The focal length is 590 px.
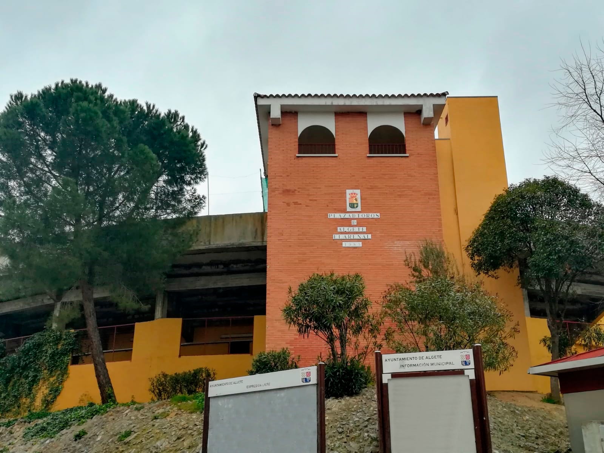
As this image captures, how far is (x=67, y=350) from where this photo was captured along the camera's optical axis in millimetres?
17984

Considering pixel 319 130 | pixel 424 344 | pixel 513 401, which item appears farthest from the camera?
pixel 319 130

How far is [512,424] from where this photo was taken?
1114 centimetres

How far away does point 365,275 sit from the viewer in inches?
597

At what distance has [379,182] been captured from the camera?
16297 mm

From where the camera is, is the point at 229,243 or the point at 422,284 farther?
the point at 229,243

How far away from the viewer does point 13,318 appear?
23438 millimetres

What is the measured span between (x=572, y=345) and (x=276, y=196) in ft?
28.3

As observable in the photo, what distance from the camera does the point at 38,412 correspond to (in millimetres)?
16656

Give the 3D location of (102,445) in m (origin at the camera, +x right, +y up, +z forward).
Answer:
(-4.14, -4.54, 12.27)

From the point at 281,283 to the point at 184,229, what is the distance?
4264mm

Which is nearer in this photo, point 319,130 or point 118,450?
point 118,450

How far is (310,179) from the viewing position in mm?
16328

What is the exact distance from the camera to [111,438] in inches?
491

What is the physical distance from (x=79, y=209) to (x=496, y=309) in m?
10.2

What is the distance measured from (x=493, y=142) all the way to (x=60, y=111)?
12360 mm

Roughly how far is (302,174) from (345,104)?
7.78 ft

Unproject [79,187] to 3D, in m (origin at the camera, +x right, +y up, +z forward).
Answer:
(-6.01, 1.05, 16.00)

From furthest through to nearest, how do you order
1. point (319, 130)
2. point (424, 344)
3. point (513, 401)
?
point (319, 130) → point (513, 401) → point (424, 344)

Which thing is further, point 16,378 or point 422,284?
point 16,378

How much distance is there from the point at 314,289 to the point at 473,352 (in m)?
5.07

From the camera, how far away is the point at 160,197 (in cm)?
1777

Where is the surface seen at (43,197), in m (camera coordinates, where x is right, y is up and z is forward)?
(-6.87, 0.78, 15.73)
